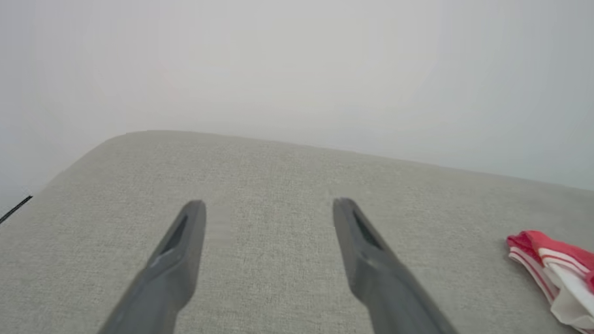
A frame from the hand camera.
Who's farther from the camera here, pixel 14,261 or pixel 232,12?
Pixel 232,12.

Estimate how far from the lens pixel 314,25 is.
52.5 cm.

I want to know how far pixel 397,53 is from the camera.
55.6 cm.

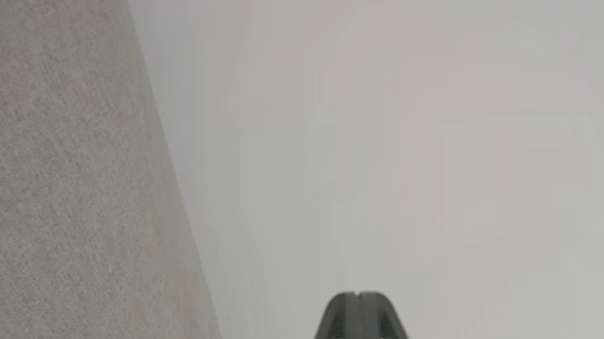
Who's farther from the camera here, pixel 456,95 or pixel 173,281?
Pixel 456,95.

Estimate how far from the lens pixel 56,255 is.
22.8 cm.

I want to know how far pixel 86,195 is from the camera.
25.8 cm.

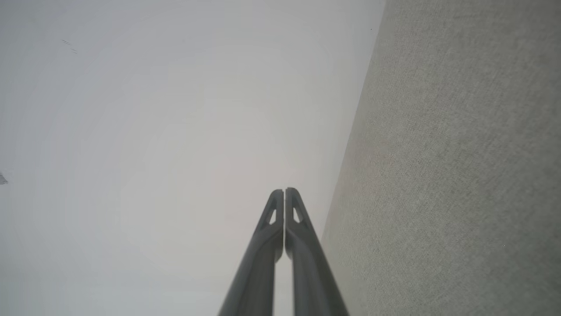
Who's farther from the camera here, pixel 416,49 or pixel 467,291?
Pixel 416,49.

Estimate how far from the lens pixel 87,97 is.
43.1 cm.

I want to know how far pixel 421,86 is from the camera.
20.3 cm.

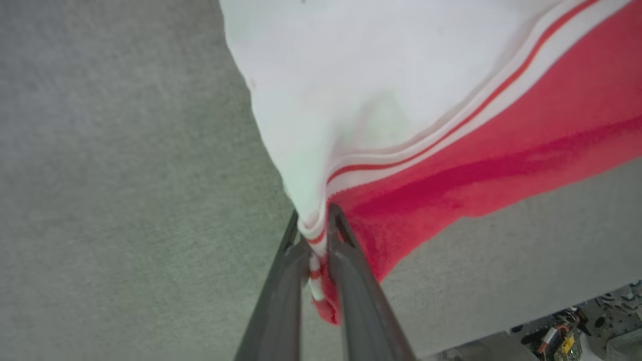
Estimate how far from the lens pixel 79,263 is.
11.3 cm.

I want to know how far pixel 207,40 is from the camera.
9.3 cm.

